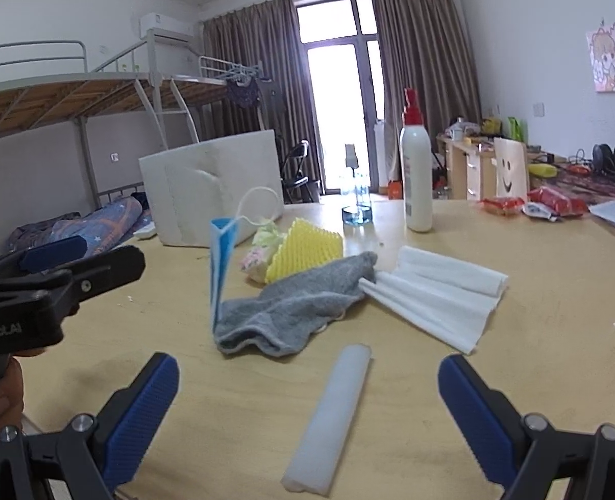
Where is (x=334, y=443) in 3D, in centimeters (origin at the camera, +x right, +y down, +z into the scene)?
(1.4, 10.0, 14.0)

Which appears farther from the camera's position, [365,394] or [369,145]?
[369,145]

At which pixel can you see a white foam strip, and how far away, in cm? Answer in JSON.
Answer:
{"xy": [330, 424], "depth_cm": 15.1}

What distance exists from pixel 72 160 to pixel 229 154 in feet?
8.354

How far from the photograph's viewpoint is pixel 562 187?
0.615m

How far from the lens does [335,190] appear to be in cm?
401.1

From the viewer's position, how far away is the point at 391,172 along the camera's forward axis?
11.562ft

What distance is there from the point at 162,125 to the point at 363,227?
1831mm

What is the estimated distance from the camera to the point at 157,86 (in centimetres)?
175.4

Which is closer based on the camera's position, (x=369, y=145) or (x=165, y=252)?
(x=165, y=252)

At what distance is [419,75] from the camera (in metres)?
3.024

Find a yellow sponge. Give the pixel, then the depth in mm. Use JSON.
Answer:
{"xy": [302, 250], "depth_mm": 337}

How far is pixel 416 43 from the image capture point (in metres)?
2.879

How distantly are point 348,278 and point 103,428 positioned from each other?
0.247 metres

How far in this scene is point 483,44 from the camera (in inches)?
89.02

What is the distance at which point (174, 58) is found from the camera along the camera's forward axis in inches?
122.68

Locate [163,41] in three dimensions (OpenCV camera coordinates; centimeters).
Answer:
(-171.9, -253.2, 284.6)

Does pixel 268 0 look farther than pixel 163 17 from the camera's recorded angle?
Yes

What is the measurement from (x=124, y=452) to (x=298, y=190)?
3310 millimetres
